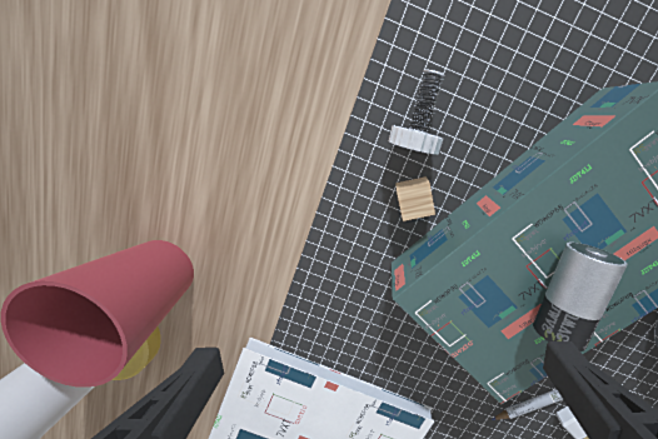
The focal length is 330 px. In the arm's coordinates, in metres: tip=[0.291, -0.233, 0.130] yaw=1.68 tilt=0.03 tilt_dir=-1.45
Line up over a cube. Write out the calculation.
Cube: at (415, 198)
Where the gripper would land: (385, 210)
Error right in the picture ≈ 0.024 m
Error up in the picture ≈ 0.016 m
Picture right, in the arm's axes = (cos(yaw), sin(yaw)) = (cos(1.68), sin(1.68)) = (-0.109, 0.994)
Picture up, in the arm's axes = (-sin(yaw), cos(yaw)) = (-0.994, -0.109)
Move = error right * picture right + error up * picture up = 0.024 * (-0.109, 0.994) + 0.016 * (-0.994, -0.109) = (-0.019, 0.022) m
Goal = tip + move = (0.291, -0.233) + (-0.019, 0.022) = (0.272, -0.211) m
Length of the move = sqrt((-0.019)^2 + 0.022^2) = 0.029 m
Lined up before moving (within 0.02 m)? 0.029 >= 0.02, so no
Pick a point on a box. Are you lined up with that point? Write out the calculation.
Box: at (588, 194)
Where the gripper would land: (385, 210)
Error right in the picture ≈ 0.129 m
Error up in the picture ≈ 0.026 m
Picture right, in the arm's axes = (cos(yaw), sin(yaw)) = (cos(1.68), sin(1.68)) = (-0.109, 0.994)
Picture up, in the arm's axes = (-sin(yaw), cos(yaw)) = (-0.994, -0.109)
Move = error right * picture right + error up * picture up = 0.129 * (-0.109, 0.994) + 0.026 * (-0.994, -0.109) = (-0.040, 0.125) m
Goal = tip + move = (0.291, -0.233) + (-0.040, 0.125) = (0.251, -0.108) m
Length of the move = sqrt((-0.040)^2 + 0.125^2) = 0.131 m
Lined up (within 0.02 m)? 0.131 >= 0.02, so no
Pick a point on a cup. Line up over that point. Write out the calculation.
Cup: at (80, 328)
Where the gripper would land: (385, 210)
Error right in the picture ≈ -0.233 m
Error up in the picture ≈ -0.073 m
Picture right, in the arm's axes = (cos(yaw), sin(yaw)) = (cos(1.68), sin(1.68)) = (-0.109, 0.994)
Picture up, in the arm's axes = (-sin(yaw), cos(yaw)) = (-0.994, -0.109)
Move = error right * picture right + error up * picture up = -0.233 * (-0.109, 0.994) + (-0.073) * (-0.994, -0.109) = (0.098, -0.224) m
Goal = tip + move = (0.291, -0.233) + (0.098, -0.224) = (0.389, -0.457) m
Length of the move = sqrt(0.098^2 + (-0.224)^2) = 0.244 m
Lined up before moving (within 0.02 m)? 0.244 >= 0.02, so no
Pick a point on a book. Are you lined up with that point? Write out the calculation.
Book: at (310, 408)
Where the gripper would land: (385, 210)
Error right in the picture ≈ -0.076 m
Error up in the picture ≈ -0.201 m
Picture right, in the arm's axes = (cos(yaw), sin(yaw)) = (cos(1.68), sin(1.68)) = (-0.109, 0.994)
Picture up, in the arm's axes = (-sin(yaw), cos(yaw)) = (-0.994, -0.109)
Move = error right * picture right + error up * picture up = -0.076 * (-0.109, 0.994) + (-0.201) * (-0.994, -0.109) = (0.208, -0.054) m
Goal = tip + move = (0.291, -0.233) + (0.208, -0.054) = (0.499, -0.287) m
Length of the move = sqrt(0.208^2 + (-0.054)^2) = 0.215 m
Lined up (within 0.02 m)? 0.215 >= 0.02, so no
